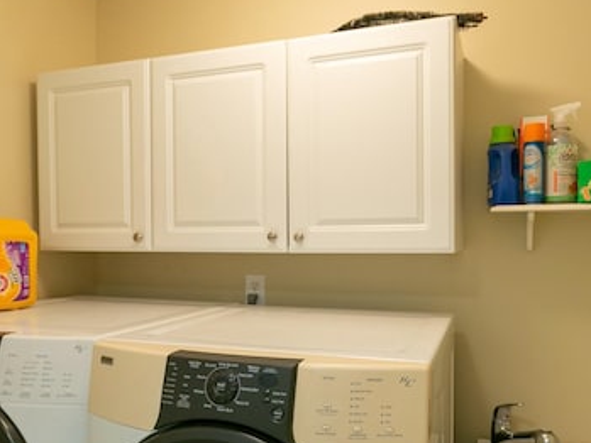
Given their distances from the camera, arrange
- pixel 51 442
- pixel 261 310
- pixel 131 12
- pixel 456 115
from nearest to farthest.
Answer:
pixel 51 442 < pixel 456 115 < pixel 261 310 < pixel 131 12

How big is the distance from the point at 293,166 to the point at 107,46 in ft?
4.15

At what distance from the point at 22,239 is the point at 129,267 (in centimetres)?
53

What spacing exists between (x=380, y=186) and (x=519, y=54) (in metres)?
0.69

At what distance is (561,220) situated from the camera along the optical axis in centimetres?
155

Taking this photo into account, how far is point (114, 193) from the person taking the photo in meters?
1.85

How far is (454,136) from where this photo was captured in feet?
4.61

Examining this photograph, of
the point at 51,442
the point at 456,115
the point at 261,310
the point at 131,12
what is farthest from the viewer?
the point at 131,12

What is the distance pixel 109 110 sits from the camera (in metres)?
1.86

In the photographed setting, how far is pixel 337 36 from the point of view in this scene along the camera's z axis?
60.4 inches

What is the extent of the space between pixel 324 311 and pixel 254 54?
0.90 metres

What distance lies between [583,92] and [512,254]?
22.4 inches

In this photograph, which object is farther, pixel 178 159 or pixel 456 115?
pixel 178 159

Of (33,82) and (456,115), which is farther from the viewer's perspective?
(33,82)

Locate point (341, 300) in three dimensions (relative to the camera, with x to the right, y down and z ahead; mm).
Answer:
(179, 306, 1804)

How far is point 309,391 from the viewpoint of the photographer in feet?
2.98

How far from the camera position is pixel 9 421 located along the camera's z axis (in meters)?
1.17

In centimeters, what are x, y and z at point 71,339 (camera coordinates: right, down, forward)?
(-55, 29, 120)

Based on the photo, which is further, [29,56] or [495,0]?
[29,56]

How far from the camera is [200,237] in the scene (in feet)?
5.61

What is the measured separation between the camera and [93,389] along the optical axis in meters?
1.12

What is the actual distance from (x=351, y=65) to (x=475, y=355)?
106 centimetres

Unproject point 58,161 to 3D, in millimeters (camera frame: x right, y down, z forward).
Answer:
(-912, -224, 1941)
